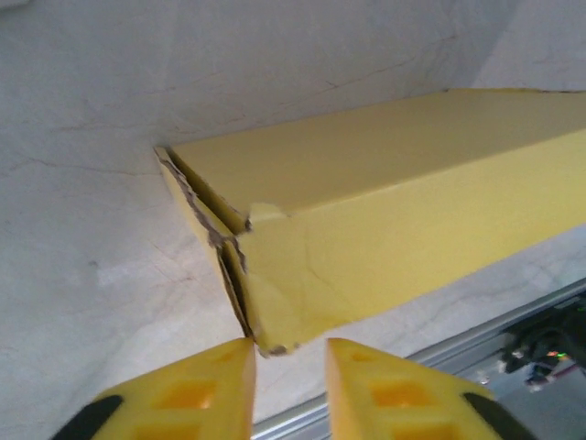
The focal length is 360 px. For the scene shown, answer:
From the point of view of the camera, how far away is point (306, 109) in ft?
0.707

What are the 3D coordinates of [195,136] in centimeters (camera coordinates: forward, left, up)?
(19.4, 5.0, 4.6)

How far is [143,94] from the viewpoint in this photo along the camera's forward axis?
0.177m

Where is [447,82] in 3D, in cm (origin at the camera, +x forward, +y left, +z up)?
(25.2, -11.3, 9.8)

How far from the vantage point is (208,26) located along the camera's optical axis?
17.8 cm

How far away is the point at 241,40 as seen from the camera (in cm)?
18.7

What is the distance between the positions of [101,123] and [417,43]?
7.73 inches

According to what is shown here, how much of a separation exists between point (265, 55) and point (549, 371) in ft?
1.829

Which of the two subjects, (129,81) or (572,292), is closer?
(129,81)

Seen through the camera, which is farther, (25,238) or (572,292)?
(572,292)

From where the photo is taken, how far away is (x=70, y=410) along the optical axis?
0.723 ft

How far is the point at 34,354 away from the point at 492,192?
238 mm

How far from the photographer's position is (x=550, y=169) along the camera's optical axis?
0.112m

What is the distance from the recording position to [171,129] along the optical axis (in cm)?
18.8

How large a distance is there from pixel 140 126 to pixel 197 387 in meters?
0.148

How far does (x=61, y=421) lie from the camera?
0.724 feet

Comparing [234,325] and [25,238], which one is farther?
[234,325]
